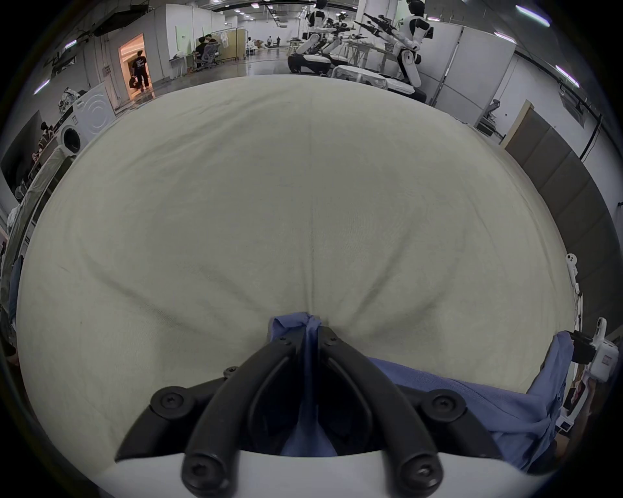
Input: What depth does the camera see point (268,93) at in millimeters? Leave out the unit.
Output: 268
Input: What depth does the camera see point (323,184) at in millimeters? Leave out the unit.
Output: 144
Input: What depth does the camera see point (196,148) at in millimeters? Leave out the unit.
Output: 161
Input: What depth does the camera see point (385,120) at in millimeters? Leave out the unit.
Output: 247
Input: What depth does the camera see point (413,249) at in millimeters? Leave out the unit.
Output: 125
